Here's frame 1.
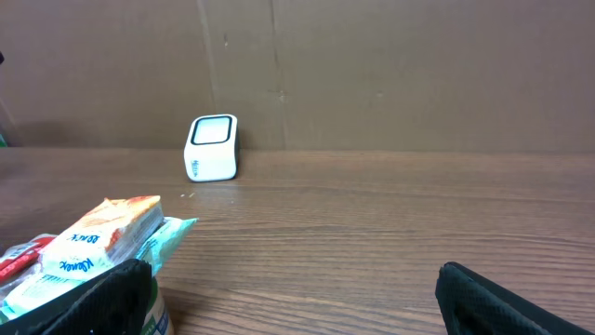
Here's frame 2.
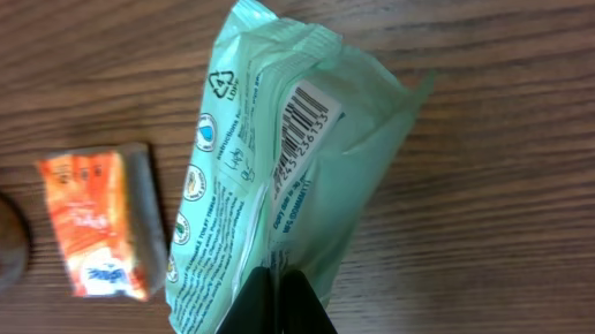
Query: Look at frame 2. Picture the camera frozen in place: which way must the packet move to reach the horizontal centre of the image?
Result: right
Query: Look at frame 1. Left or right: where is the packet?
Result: left
